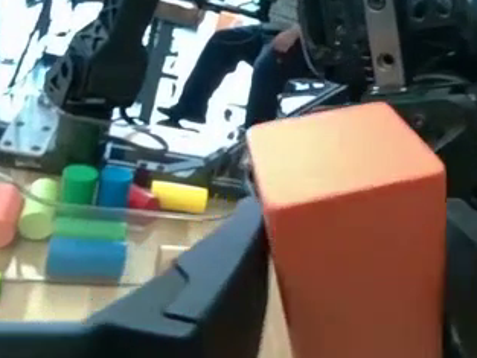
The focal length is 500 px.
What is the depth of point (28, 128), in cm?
57.3
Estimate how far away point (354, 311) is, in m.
0.090
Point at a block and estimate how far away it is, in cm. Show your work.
Pixel: (349, 244)
Edges: (276, 277), (444, 248)
Size in pixels = √((444 - 276)² + (277 - 248)²) = 170 px
Real size ≈ 3.0 cm
Depth = focal length · real size / size in pixels = 500 · 3.0 / 170 = 8.8 cm
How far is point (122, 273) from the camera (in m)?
0.433
